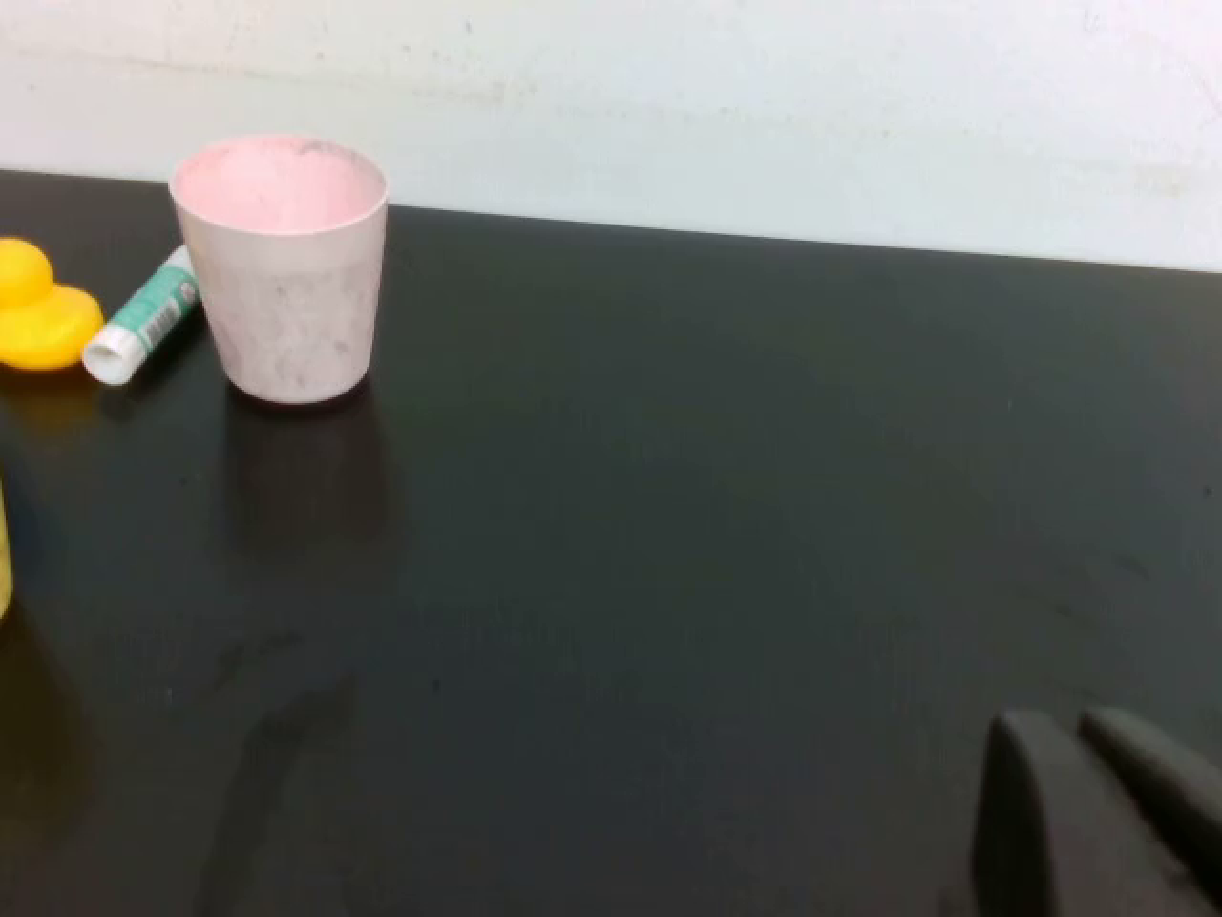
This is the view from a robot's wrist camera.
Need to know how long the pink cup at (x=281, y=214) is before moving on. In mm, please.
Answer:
109 mm.
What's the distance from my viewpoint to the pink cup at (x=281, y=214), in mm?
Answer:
485 mm.
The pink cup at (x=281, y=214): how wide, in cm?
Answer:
6.9 cm.
